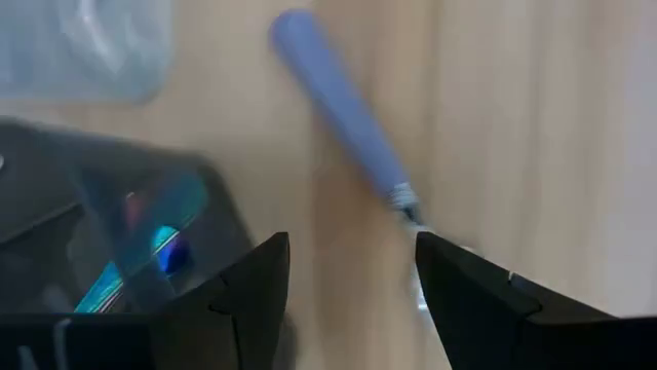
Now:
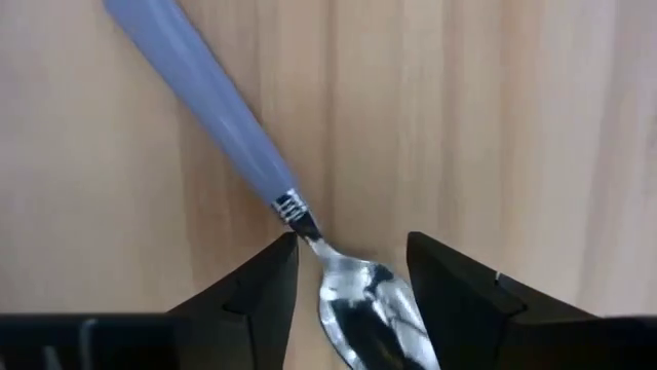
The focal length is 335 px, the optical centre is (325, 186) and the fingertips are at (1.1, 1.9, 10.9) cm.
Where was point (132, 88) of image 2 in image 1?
[276, 94]
